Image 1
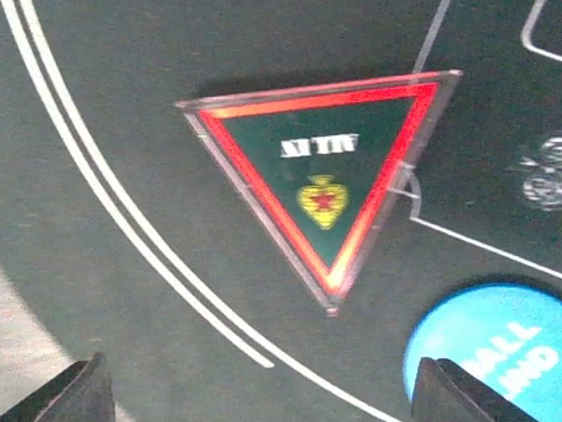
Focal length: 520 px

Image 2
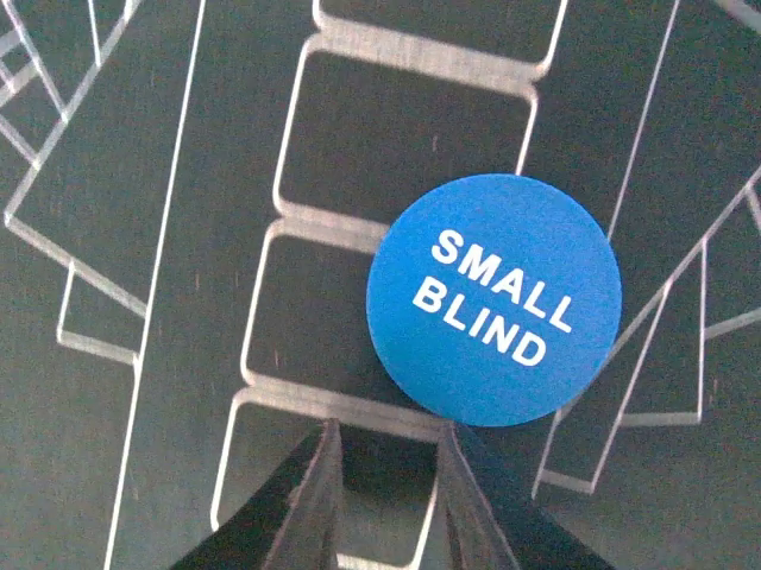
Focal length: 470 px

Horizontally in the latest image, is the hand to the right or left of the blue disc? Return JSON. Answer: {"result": "left"}
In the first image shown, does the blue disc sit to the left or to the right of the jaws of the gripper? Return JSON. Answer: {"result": "right"}
